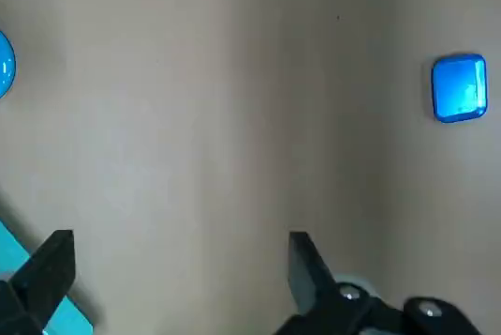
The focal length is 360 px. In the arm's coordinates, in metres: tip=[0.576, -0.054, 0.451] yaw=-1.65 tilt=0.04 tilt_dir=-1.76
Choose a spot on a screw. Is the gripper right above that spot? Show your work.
Screw: at (429, 308)
Where the gripper would land: (190, 113)
Offset right in the image ≈ 0.061 m
Offset up in the image ≈ 0.013 m (measured in the arm's xy plane; from this camera angle, the point appears below the landing spot)
Image right, in the arm's axes = (cos(yaw), sin(yaw)) = (cos(-1.65), sin(-1.65)) = (-0.079, -0.997)
Image up, in the arm's axes = (-sin(yaw), cos(yaw)) = (0.997, -0.079)
Move = offset right * image right + offset up * image up = 0.061 * (-0.079, -0.997) + 0.013 * (0.997, -0.079) = (0.008, -0.062) m
Goal = tip + move = (0.576, -0.054) + (0.008, -0.062) = (0.584, -0.116) m
Distance to move = sqrt(0.008^2 + (-0.062)^2) = 0.063 m
Lined up (within 0.02 m)? 0.063 >= 0.02, so no
